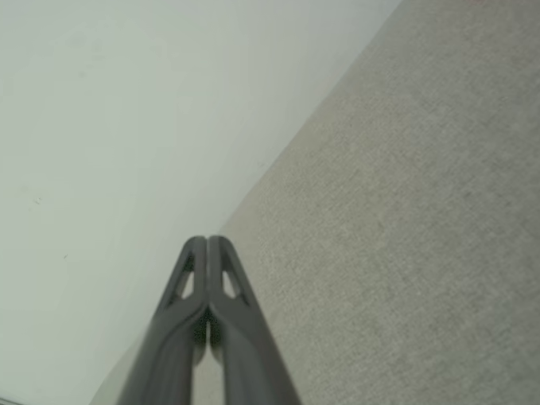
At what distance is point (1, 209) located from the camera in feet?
2.151

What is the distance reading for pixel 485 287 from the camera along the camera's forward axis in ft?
0.602

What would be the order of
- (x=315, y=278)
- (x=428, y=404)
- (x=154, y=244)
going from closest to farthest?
(x=428, y=404) < (x=315, y=278) < (x=154, y=244)

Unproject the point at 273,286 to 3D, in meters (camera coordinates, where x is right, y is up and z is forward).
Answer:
(0.002, -0.068, 0.318)

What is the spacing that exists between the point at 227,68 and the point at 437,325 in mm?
512

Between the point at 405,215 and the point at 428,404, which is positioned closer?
the point at 428,404

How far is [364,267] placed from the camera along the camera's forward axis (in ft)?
0.811

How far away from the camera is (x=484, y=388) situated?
0.163m

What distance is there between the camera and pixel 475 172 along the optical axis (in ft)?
0.721

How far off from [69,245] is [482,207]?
28.03 inches

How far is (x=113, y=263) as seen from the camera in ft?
2.445

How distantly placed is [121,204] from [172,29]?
1.012ft

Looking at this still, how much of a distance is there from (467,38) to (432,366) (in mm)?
213

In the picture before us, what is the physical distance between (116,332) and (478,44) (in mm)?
847

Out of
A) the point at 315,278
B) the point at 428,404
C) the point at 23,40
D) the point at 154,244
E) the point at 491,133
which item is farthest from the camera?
the point at 154,244

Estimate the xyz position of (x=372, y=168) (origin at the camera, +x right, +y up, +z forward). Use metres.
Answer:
(0.071, 0.024, 0.294)

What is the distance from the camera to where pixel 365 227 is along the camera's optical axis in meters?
0.267

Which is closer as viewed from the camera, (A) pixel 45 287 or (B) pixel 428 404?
(B) pixel 428 404

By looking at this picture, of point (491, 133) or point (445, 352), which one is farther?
point (491, 133)

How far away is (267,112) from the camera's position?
2.134 feet

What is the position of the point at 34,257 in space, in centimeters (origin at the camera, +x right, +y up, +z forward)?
(-47.1, -10.9, 71.4)

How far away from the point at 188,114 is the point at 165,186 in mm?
136

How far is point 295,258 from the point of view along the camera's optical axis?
315mm
